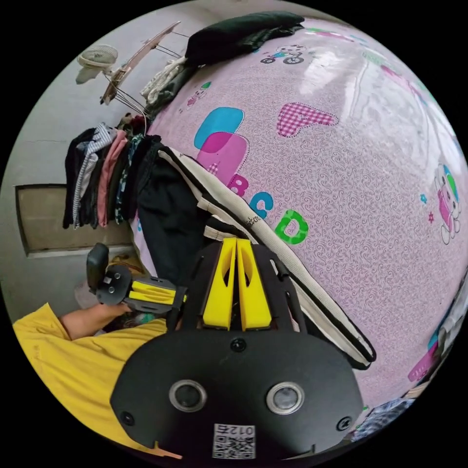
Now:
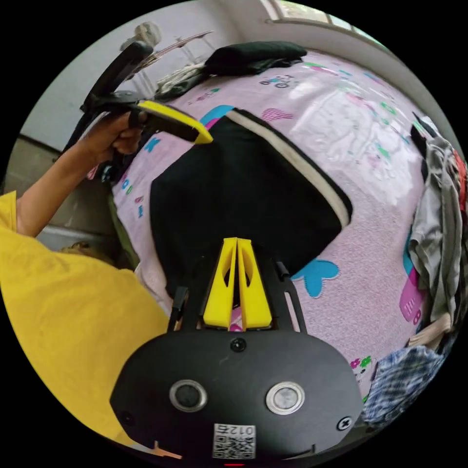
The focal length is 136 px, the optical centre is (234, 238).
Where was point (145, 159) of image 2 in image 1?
hidden
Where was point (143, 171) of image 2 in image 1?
hidden
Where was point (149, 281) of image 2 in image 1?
hidden
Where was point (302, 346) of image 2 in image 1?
on the gripper
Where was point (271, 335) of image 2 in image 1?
on the gripper
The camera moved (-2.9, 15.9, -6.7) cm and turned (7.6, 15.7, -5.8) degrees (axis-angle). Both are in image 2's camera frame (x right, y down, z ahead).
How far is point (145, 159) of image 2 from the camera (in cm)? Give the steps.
Same point in image 1: hidden, so can't triangulate
Estimated depth ≈ 37.3 cm
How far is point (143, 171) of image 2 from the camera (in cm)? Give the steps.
Same point in image 1: hidden, so can't triangulate
Estimated depth ≈ 35.9 cm
